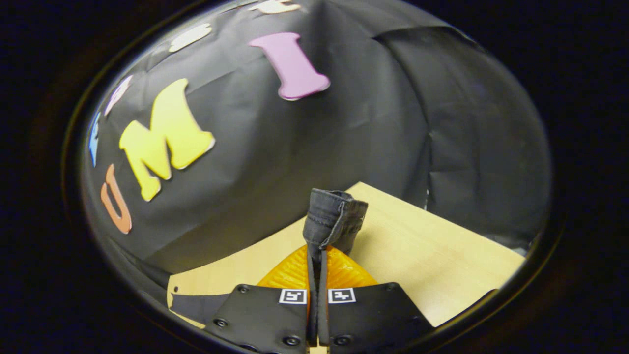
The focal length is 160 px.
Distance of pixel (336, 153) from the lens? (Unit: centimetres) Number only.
52.2
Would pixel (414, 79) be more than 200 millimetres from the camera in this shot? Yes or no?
Yes
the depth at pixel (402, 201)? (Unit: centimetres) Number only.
38.2
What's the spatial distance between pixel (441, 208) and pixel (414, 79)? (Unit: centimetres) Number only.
80.8
